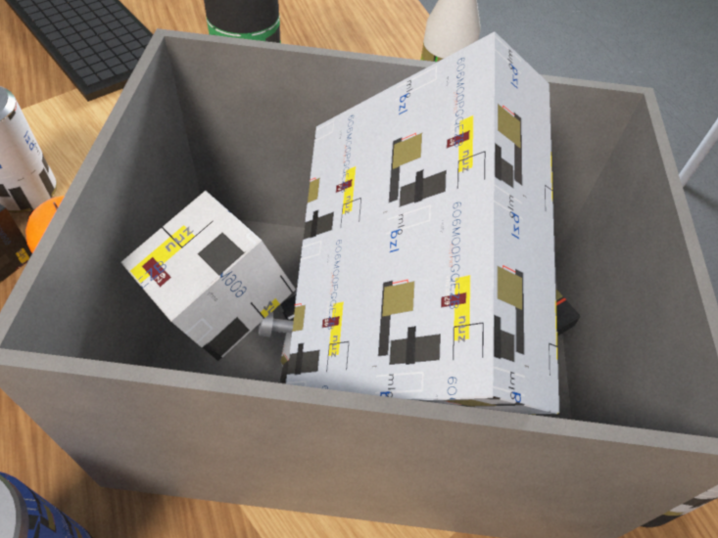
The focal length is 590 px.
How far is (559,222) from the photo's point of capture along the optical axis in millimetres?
595

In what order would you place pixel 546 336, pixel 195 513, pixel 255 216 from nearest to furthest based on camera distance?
pixel 546 336, pixel 195 513, pixel 255 216

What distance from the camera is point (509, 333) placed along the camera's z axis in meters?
0.301

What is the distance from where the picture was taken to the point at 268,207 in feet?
2.051

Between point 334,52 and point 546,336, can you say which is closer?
point 546,336

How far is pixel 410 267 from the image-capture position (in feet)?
1.127

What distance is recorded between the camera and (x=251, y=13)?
584mm

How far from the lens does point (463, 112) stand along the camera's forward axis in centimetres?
34.9

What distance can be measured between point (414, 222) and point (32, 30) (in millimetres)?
723

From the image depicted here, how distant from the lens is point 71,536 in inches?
15.40

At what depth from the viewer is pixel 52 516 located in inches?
14.54

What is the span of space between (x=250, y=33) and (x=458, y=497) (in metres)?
0.476

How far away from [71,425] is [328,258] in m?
0.190

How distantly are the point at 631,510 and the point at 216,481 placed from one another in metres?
0.283

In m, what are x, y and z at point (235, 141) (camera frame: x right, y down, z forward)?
(-0.115, -0.120, 0.554)

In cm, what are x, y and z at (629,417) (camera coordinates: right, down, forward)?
(19.4, 10.6, 42.4)

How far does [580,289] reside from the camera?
0.552 meters

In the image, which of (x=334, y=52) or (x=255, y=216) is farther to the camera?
(x=255, y=216)

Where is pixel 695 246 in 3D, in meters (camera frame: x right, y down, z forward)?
(0.214, -0.014, 0.375)

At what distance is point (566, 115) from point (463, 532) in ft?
1.149

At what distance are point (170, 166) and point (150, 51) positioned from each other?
0.332ft

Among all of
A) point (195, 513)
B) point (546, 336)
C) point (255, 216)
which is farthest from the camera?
point (255, 216)
